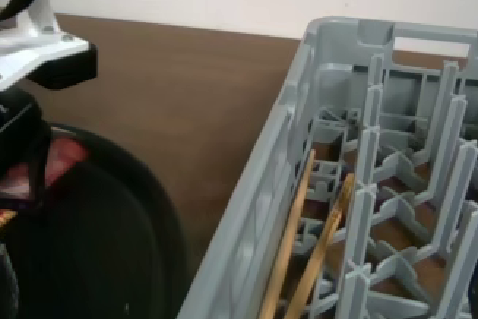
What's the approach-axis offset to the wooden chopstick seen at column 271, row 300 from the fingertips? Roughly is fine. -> 116mm
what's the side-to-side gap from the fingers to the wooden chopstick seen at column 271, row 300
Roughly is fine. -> right 19mm
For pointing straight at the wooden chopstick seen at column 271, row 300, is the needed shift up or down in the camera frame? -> down
